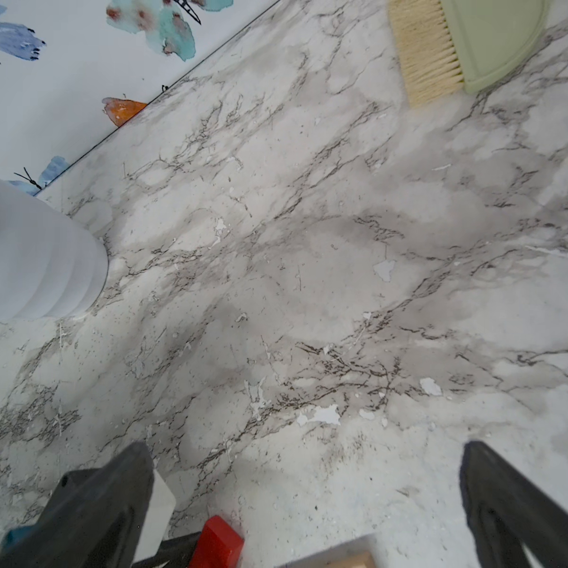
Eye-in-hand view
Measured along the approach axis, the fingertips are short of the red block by 58 millimeters.
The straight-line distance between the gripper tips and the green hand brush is 291 millimeters.
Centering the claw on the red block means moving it 56 millimeters left and 158 millimeters down.
